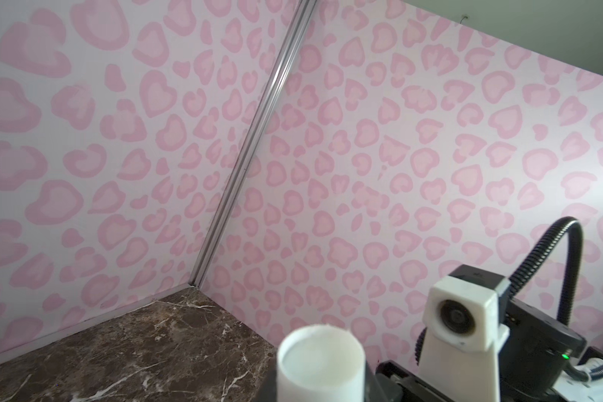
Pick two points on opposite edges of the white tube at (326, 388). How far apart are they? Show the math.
True size ≈ 2.2 cm
Endpoints: (277, 388), (363, 389)
Apparent size = √((363 − 277)² + (389 − 388)²) = 86 px
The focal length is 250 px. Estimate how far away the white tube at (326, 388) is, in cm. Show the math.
Distance = focal length × true size ÷ apparent size = 250 × 2.2 ÷ 86 = 6.4 cm
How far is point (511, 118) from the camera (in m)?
0.613
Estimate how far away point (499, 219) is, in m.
0.630
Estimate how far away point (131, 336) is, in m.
0.539
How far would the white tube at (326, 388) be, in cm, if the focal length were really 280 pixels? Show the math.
Distance = focal length × true size ÷ apparent size = 280 × 2.2 ÷ 86 = 7.2 cm
